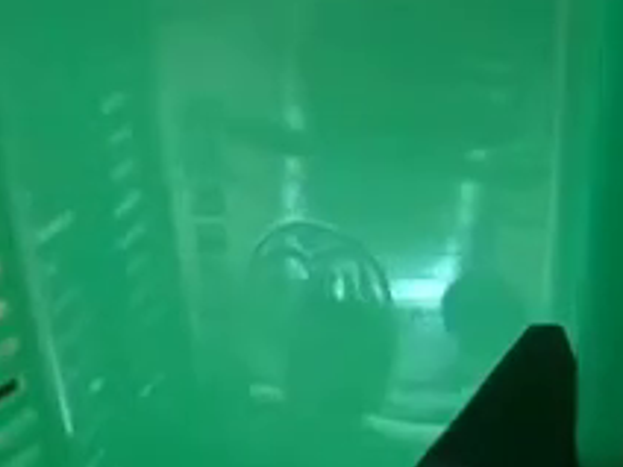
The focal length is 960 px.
By how much does the camera's distance to pixel (183, 403) exceed its distance to pixel (215, 24)?
2.9 centimetres

Pixel (48, 336) vs pixel (606, 424): how much deeper into the scene is the first?
13.9 centimetres

Need depth of pixel (539, 380) from the camera.
8.5 centimetres

Report the depth value at pixel (362, 368).
19.5 centimetres

distance camera pixel (609, 333)
6.8 centimetres

Between pixel (606, 424) and pixel (183, 403), what's the distance?
15.2 centimetres

